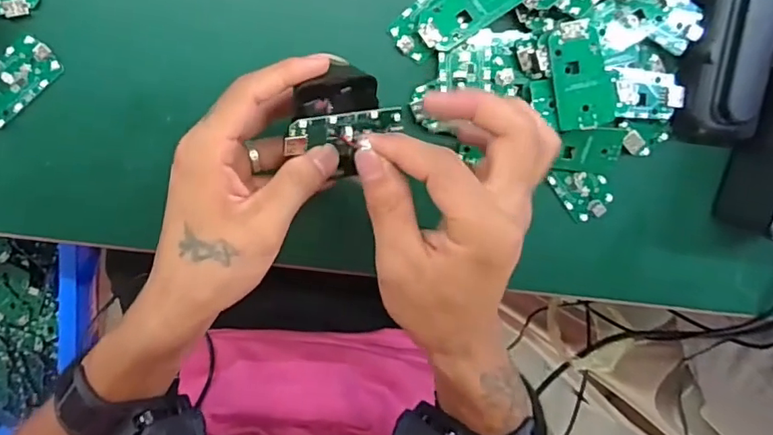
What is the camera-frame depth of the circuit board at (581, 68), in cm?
32.4
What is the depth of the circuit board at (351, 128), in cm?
27.9
